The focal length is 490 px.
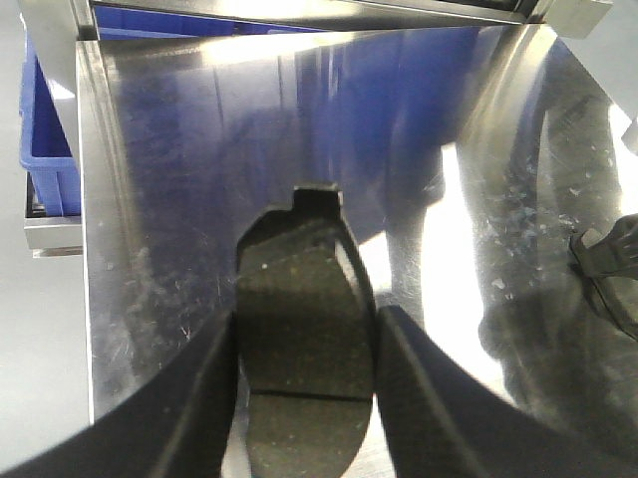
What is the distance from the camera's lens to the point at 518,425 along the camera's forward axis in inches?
2.83

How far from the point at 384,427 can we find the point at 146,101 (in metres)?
0.45

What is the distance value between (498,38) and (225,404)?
675mm

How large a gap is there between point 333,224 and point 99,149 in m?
0.40

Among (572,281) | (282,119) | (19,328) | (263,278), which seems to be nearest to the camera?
(263,278)

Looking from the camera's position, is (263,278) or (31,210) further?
(31,210)

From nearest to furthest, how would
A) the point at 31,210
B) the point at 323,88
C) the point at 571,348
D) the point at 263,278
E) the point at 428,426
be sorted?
the point at 428,426, the point at 263,278, the point at 571,348, the point at 323,88, the point at 31,210

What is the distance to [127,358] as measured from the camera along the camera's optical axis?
1.127ft

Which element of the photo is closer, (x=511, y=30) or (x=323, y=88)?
(x=323, y=88)

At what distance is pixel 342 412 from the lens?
4.74 inches

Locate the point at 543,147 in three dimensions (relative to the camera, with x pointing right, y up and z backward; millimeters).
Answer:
(257, 77, -537)

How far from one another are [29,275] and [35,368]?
23.7cm

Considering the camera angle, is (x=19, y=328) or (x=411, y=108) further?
(x=19, y=328)

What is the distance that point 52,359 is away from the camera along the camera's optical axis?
1.10 meters

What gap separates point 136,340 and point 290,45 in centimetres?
38.8

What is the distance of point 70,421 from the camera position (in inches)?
40.96

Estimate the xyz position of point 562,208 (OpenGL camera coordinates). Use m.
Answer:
(0.252, 0.010, -0.488)

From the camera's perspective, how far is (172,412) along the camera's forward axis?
7.7 centimetres

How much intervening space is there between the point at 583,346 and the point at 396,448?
0.37 metres

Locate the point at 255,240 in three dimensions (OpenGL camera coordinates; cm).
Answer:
(-1.2, -0.5, -11.1)

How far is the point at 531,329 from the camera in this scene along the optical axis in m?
0.41

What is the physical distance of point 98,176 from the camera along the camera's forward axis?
42.7cm

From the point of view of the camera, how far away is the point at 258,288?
4.38 inches
